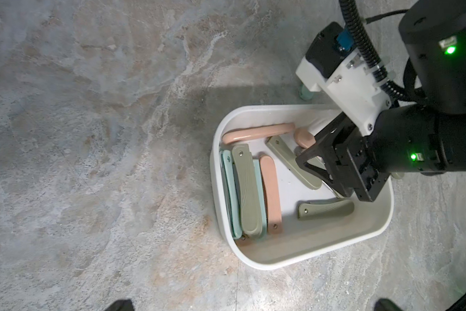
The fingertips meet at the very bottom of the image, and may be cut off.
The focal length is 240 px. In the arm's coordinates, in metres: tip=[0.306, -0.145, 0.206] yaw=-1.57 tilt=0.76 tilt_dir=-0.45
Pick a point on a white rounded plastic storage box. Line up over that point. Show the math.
White rounded plastic storage box: at (302, 254)
Where the gripper would land: (183, 254)
Gap right in the image ≈ 0.116 m
Gap up in the image ≈ 0.001 m
Image right, in the arm's axes = (cos(yaw), sin(yaw)) = (cos(-1.57), sin(-1.57)) = (0.001, -1.000)
Image up, in the arm's axes = (-sin(yaw), cos(yaw)) = (1.000, 0.001)
Move = gap right × image right + gap up × image up = 0.116 × (0.001, -1.000) + 0.001 × (1.000, 0.001) = (0.001, -0.116) m
Goal = tip + move = (0.306, -0.145) + (0.001, -0.116) = (0.307, -0.261) m
Length of the move = √(0.001² + (-0.116)²) = 0.116 m
Lined up already (within 0.02 m)? 0.116 ≥ 0.02, so no
